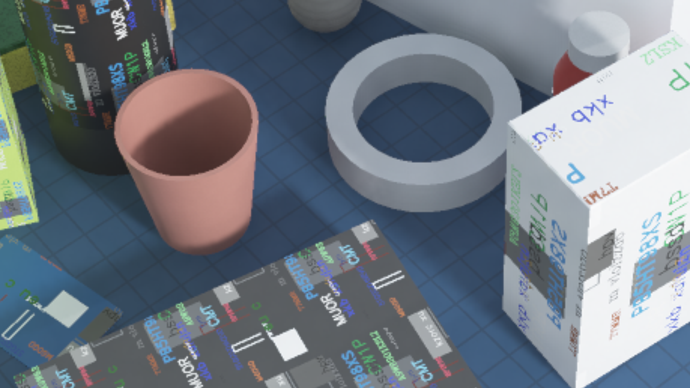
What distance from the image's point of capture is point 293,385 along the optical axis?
906 millimetres

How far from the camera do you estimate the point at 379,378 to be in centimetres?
90.6

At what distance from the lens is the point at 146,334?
927mm

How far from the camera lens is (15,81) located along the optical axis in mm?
1063

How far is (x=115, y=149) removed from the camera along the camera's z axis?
1013 mm

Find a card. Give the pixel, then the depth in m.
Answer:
(27, 304), 0.982 m

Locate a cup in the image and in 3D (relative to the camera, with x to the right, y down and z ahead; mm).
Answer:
[191,142], at (-81, -28, 1003)

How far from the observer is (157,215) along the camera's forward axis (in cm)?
97.3

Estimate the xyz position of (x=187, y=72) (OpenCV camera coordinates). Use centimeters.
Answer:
(-8.1, -6.2, 96.9)

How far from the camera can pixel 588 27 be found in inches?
36.80

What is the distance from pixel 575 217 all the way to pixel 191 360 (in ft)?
0.679

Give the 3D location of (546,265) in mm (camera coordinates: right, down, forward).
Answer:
(94, 33, 887)

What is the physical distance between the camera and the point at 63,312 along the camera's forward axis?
978 millimetres
